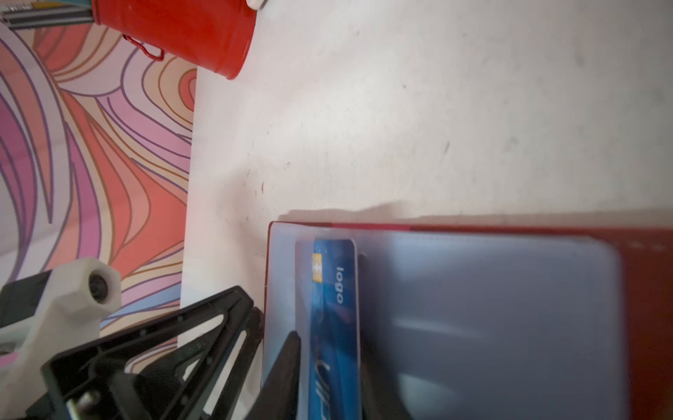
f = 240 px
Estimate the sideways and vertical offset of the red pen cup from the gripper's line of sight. left by 12.5 cm and up by 12.7 cm
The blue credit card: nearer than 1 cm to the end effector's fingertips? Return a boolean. false
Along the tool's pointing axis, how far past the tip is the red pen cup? approximately 19.5 cm
